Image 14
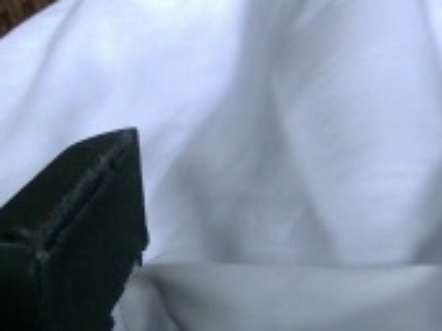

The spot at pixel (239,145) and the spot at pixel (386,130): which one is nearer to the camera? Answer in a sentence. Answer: The spot at pixel (386,130) is nearer the lens.
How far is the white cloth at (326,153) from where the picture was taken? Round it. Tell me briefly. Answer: 17 cm.
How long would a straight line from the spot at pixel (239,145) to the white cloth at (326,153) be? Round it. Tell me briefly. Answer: approx 3 cm
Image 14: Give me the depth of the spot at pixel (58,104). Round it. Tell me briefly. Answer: About 20 cm.
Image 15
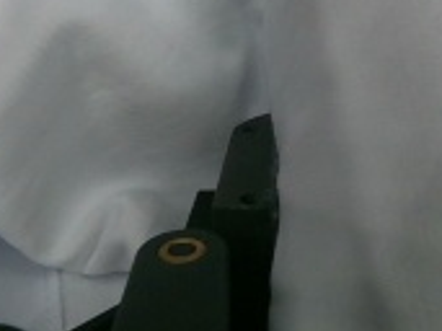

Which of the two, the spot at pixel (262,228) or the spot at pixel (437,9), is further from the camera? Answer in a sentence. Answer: The spot at pixel (262,228), it's more distant.
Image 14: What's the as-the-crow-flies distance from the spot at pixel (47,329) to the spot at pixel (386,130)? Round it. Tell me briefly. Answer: Close to 12 cm.
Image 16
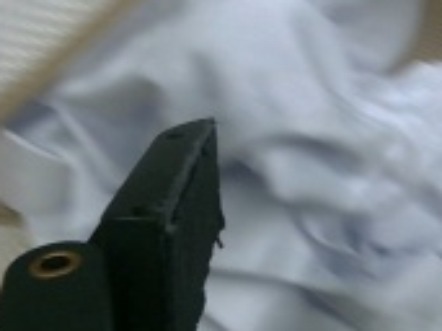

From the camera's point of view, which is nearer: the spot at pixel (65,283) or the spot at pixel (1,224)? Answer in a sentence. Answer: The spot at pixel (65,283) is nearer.
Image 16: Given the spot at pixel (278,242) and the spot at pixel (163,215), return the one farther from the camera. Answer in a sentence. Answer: The spot at pixel (278,242) is the farther one.
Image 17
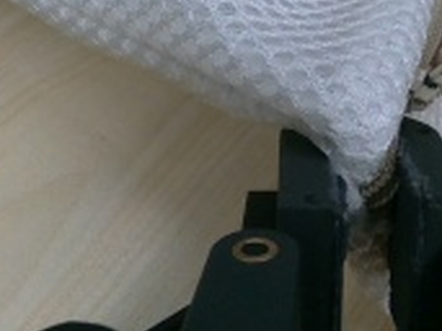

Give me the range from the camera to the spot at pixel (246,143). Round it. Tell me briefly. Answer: Maybe 16 cm.
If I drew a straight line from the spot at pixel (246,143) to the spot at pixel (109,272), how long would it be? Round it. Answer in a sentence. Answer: I'd say 5 cm.
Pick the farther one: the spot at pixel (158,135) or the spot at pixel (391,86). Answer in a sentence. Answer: That's the spot at pixel (158,135).
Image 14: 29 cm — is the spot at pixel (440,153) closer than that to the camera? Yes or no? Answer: yes
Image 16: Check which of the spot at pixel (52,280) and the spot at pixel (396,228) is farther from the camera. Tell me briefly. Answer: The spot at pixel (396,228), by depth.
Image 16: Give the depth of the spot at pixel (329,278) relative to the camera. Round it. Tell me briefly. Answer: Depth: 19 cm.
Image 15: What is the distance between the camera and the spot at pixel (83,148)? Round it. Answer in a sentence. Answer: It's 10 cm away.
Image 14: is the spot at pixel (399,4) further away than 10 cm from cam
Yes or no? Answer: yes
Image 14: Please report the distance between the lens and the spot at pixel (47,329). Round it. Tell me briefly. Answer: 7 cm or so.
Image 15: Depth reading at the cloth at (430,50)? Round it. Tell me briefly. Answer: Looks like 6 cm.
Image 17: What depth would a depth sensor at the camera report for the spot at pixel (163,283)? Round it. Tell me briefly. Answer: Looks like 14 cm.
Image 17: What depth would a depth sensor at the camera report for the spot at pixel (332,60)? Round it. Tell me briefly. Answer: Around 9 cm.
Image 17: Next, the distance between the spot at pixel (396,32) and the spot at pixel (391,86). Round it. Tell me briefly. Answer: Roughly 1 cm.
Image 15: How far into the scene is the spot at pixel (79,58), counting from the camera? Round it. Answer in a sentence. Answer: The camera is 10 cm from the spot at pixel (79,58).
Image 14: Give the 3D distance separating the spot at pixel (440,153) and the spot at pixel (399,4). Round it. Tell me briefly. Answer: 5 cm
